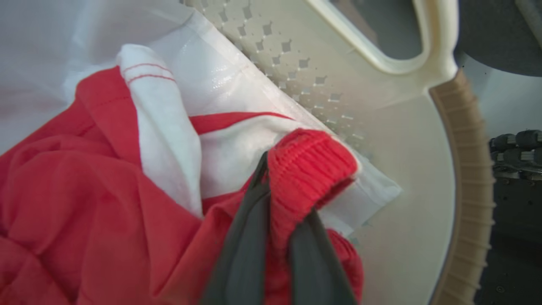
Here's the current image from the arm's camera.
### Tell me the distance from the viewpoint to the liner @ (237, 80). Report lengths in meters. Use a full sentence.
The scene depth at the liner @ (237, 80) is 0.127 m.

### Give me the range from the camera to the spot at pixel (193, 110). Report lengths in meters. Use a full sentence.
Measured from the camera, the spot at pixel (193, 110) is 0.124 m away.

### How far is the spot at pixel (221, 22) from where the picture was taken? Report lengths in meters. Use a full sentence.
The camera sees the spot at pixel (221, 22) at a depth of 0.114 m.

